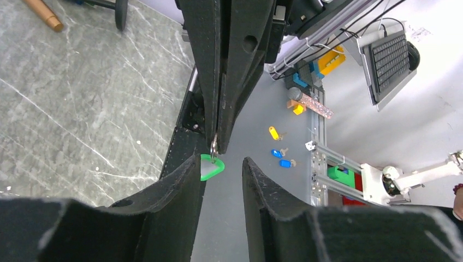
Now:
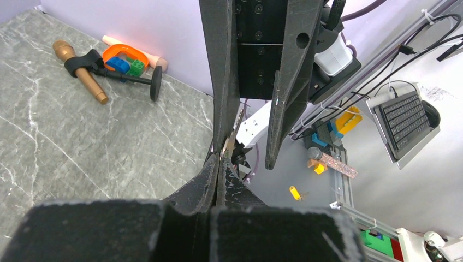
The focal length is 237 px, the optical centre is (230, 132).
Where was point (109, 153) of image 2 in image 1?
[73, 91]
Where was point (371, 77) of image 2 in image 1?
[363, 13]
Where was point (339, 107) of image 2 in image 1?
[326, 45]
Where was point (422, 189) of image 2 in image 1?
[385, 128]
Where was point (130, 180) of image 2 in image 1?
[102, 122]
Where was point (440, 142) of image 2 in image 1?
[412, 84]
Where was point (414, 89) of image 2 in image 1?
[402, 29]
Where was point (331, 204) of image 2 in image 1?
[306, 144]
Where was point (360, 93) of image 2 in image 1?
[349, 30]
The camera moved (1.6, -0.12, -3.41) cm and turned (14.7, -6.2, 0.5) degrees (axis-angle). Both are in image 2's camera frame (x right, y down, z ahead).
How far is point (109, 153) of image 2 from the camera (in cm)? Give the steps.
Match in image 1: (73, 91)
Lens distortion: small
With the camera's turn undone = (73, 91) rotated by (-14.7, 6.2, -0.5) degrees = (109, 154)
Shift in y = 154 - 153 = 1 px, too small to triangulate
Depth by eye: about 60.8 cm
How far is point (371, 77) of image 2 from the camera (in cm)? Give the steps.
Match in image 1: (363, 13)
Lens distortion: small
With the camera's turn undone = (363, 13) rotated by (-14.7, 6.2, -0.5) degrees = (384, 75)
Shift in x = 384 - 371 = 13 px
Pixels from centre = 384 - 230 = 154 px
Depth = (focal length * move right - pixels from centre * move ahead) / shift = (237 * 1.6 - 154 * (-3.41)) / 13 = (379.2 - (-525.14)) / 13 = 904.34 / 13 = 69.6 cm
